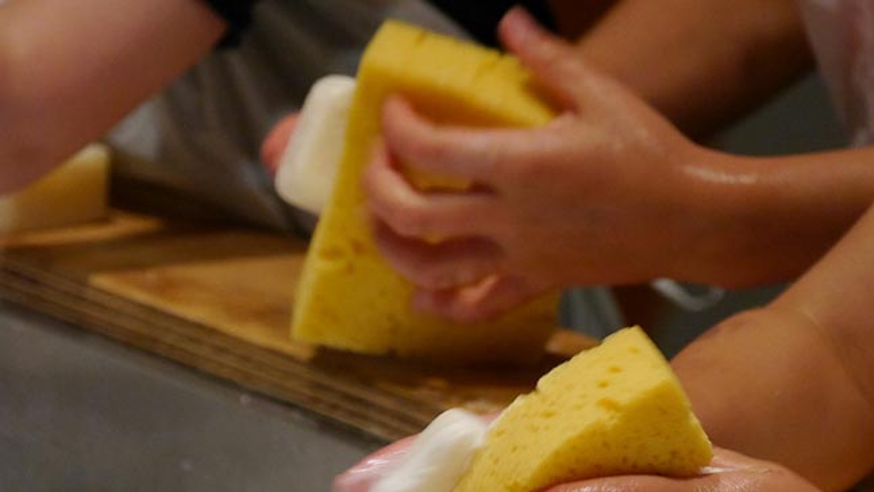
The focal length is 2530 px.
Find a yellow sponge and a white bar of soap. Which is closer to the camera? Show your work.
Yellow sponge: pixel (584, 445), depth ≈ 71.4 cm
White bar of soap: pixel (316, 145), depth ≈ 99.4 cm
Comparison: 71.4 < 99.4
Closer to the camera: yellow sponge
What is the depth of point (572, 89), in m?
0.969
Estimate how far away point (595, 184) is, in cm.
95.3
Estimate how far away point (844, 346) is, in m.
0.869
